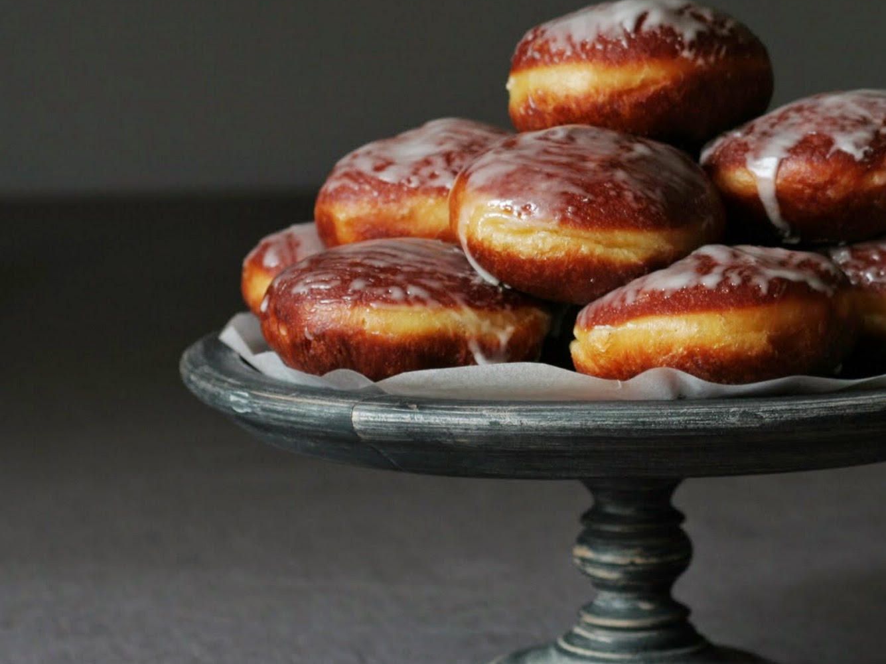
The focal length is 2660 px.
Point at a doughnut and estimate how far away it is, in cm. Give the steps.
Position in the image: (396, 310)
Edges: (265, 306), (549, 317)
Apparent size = √((549 − 265)² + (317 − 306)²) = 284 px
True size ≈ 8.7 cm
Depth = focal length × true size / apparent size = 2660 × 8.7 / 284 = 81.5 cm
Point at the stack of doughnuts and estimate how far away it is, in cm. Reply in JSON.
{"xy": [650, 221], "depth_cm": 80.4}
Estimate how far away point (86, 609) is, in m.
1.057
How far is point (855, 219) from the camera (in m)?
0.831
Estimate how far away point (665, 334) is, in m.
0.781
